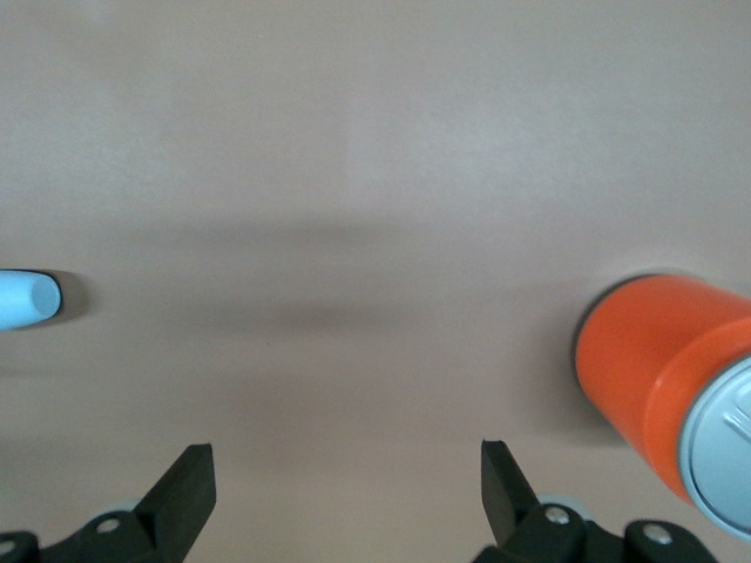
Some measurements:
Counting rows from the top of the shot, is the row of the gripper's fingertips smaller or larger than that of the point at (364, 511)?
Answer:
smaller
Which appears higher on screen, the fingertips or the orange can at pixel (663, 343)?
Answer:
the orange can at pixel (663, 343)
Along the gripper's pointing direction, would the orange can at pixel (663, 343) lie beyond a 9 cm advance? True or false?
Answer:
true
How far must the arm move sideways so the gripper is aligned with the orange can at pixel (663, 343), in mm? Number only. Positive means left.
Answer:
-251
